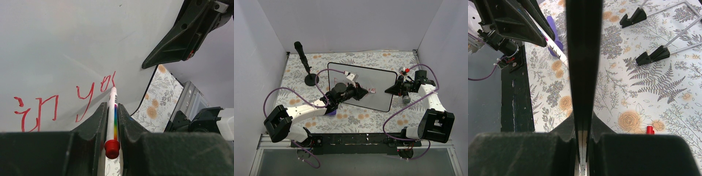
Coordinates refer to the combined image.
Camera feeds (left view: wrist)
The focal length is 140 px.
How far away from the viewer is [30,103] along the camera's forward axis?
136 mm

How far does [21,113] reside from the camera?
0.448 feet

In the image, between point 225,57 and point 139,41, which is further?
point 225,57

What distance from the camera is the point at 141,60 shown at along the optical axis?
0.724 feet

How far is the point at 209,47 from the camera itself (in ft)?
1.689

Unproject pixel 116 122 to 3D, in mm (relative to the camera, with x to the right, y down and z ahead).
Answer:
(2, 26, 111)

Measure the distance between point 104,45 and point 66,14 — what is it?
0.057m

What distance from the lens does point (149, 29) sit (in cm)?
18.9

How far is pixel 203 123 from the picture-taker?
1.134ft

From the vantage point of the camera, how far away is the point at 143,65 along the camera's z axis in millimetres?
226

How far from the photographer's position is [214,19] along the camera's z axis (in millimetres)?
205

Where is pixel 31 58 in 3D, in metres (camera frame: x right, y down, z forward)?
(-0.064, -0.023, 0.110)

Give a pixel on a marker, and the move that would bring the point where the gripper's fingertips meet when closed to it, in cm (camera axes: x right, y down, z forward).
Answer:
[112, 126], offset (0.0, 0.9, -4.5)

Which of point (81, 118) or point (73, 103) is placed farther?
point (81, 118)

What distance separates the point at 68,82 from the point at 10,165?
128mm

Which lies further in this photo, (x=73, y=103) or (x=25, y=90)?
(x=73, y=103)

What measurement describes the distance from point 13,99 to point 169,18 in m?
0.212

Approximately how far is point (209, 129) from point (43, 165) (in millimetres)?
399
